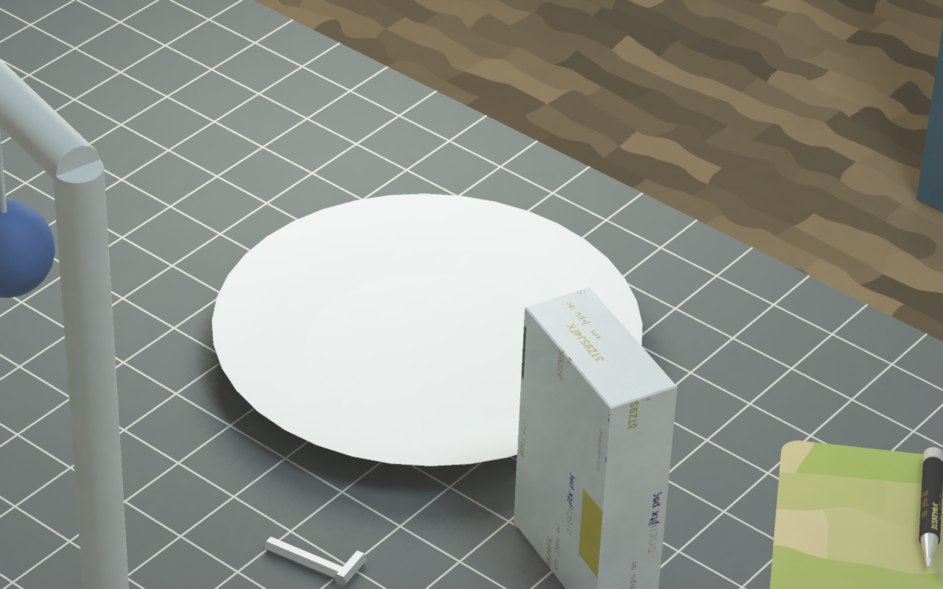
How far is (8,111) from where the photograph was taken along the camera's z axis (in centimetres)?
122.8

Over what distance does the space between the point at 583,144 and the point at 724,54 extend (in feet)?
0.770

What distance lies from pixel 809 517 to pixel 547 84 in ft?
5.170

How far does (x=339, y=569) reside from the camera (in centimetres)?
159.0

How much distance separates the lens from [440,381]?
171.9 centimetres

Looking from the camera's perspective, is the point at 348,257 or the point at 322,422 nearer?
the point at 322,422

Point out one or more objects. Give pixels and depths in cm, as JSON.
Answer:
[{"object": "plate", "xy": [401, 323], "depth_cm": 175.9}, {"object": "box", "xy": [592, 446], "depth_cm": 151.0}]

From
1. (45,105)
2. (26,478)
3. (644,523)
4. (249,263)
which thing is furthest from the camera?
(249,263)

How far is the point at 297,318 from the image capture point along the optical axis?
1.756 meters

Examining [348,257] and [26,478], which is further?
[348,257]

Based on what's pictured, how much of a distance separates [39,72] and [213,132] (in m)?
0.134

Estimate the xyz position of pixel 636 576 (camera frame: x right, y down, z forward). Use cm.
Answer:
(8.6, 14.7, 156.5)

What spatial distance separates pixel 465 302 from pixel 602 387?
29.8cm

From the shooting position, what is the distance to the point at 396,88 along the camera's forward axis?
1.956 meters

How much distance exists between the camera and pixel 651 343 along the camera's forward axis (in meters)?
1.758

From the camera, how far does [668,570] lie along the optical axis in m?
1.607

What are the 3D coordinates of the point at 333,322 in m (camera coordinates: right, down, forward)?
(-0.081, 0.017, 1.758)

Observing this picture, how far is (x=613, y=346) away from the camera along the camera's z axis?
151.5 centimetres
